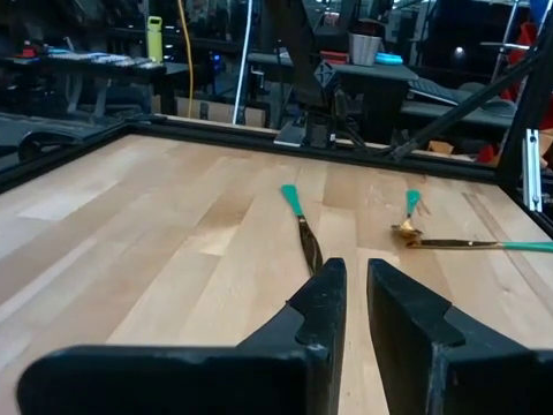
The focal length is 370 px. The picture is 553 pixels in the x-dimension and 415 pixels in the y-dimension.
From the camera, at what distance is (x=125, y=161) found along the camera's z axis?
0.601 meters

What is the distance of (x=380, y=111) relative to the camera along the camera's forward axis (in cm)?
97.5

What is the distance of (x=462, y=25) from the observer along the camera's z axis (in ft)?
9.721

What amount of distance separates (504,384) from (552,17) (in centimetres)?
71.1

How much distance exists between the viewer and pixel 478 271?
1.293 ft

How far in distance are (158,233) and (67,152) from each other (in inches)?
10.49

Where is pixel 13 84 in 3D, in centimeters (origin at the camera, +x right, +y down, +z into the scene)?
(-208.5, -97.7, 316.6)

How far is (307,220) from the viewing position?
0.473m

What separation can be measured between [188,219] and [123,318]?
169mm

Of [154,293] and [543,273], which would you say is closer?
[154,293]

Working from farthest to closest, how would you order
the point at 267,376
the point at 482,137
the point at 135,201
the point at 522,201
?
the point at 482,137 > the point at 522,201 > the point at 135,201 > the point at 267,376

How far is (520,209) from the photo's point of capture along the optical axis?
563 mm

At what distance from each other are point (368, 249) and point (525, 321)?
6.65 inches

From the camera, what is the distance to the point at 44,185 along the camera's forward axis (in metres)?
0.505

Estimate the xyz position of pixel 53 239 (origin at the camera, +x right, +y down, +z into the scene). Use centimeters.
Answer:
(-22.3, 3.2, 39.4)

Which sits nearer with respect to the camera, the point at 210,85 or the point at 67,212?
the point at 67,212

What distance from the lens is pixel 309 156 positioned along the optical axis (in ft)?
2.298

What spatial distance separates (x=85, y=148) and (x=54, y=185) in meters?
0.129

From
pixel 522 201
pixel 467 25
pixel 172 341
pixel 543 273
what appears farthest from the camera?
pixel 467 25

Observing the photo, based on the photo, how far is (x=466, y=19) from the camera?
293.4 cm

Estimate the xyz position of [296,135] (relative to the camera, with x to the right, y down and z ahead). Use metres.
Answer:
(0.041, -0.143, 0.742)

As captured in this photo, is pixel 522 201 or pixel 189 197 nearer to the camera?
pixel 189 197

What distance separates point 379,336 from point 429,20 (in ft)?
12.076
